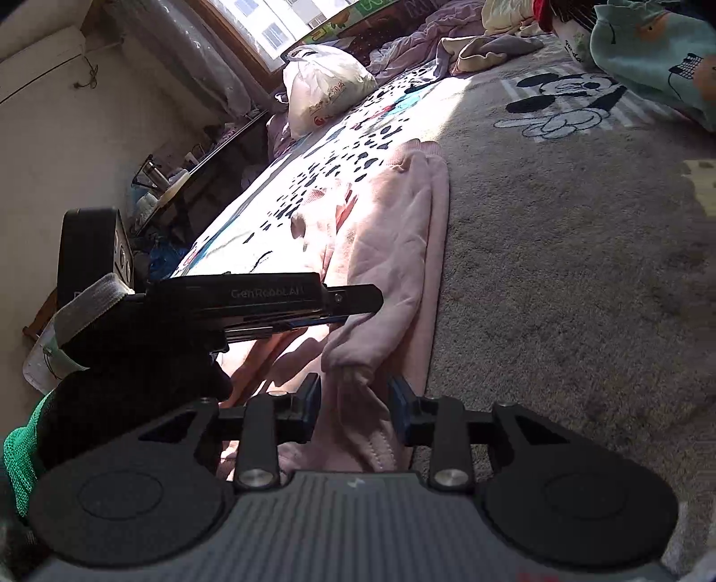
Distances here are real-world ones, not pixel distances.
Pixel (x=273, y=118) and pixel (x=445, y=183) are 150.9cm apart.
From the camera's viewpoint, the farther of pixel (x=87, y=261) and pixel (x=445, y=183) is pixel (x=445, y=183).
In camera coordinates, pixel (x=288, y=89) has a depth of 116.9cm.
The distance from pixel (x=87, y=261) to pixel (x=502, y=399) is 21.6cm.
